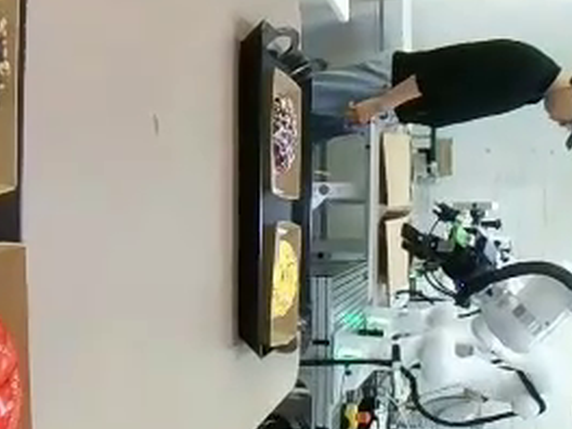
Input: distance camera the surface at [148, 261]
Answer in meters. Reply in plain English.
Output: Estimated at 0.626 m.
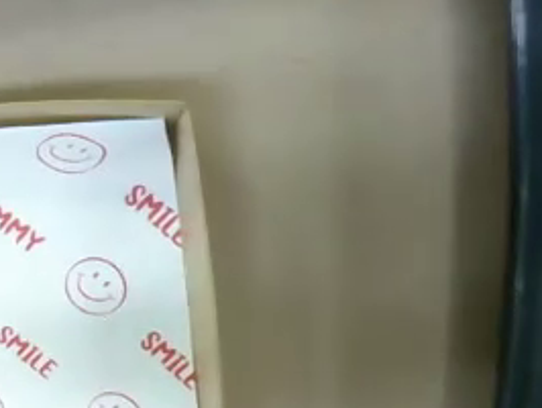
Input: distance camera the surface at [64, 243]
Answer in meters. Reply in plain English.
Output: Estimated at 0.201 m.
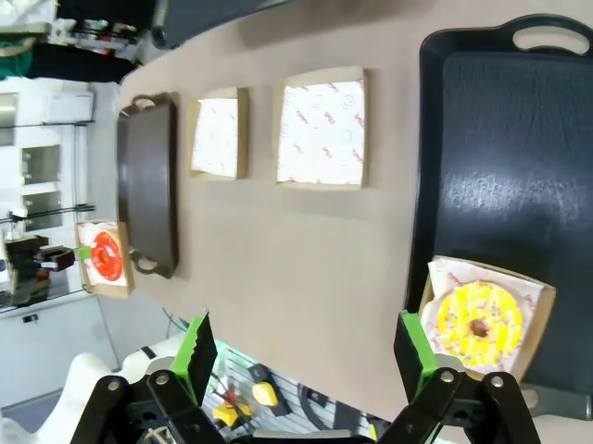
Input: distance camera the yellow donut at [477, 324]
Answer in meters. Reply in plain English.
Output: Estimated at 0.295 m.
